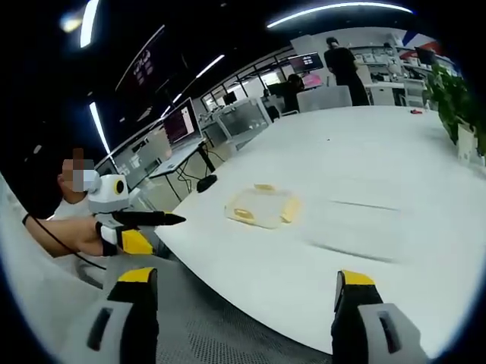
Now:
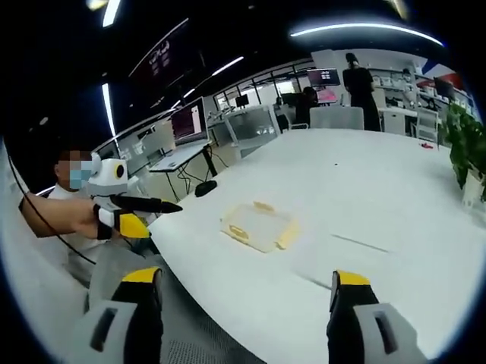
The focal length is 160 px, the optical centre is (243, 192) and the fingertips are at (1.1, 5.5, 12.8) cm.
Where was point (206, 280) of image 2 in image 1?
[217, 268]
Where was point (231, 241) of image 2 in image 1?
[238, 224]
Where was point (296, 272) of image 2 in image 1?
[305, 241]
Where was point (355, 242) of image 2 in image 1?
[358, 205]
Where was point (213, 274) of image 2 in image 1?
[223, 258]
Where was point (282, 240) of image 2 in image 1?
[287, 214]
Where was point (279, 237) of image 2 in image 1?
[284, 211]
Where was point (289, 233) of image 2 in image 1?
[292, 207]
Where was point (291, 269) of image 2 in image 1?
[299, 239]
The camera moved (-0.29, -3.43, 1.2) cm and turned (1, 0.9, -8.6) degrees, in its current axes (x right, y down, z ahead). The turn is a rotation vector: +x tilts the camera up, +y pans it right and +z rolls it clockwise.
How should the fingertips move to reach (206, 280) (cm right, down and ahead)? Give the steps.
Same point in image 1: (217, 268)
Lens distortion: too large to triangulate
Depth ≈ 28.3 cm
Right of the camera ≈ -7.5 cm
Down from the camera ≈ 17.9 cm
From the fingertips = (right, down, depth) - fingertips = (-7.5, 17.9, 28.3) - (1.1, 5.5, 12.8) = (-8.6, 12.4, 15.5) cm
If I closed now, would that point be between the fingertips? no
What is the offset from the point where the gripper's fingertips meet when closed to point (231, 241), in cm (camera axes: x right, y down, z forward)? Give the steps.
Same point in image 1: (238, 224)
Lens distortion: too large to triangulate
Depth ≈ 36.1 cm
Right of the camera ≈ -2.7 cm
Down from the camera ≈ 11.4 cm
From the fingertips = (right, down, depth) - fingertips = (-2.7, 11.4, 36.1) - (1.1, 5.5, 12.8) = (-3.8, 5.9, 23.3) cm
If I closed now, would that point be between the fingertips? no
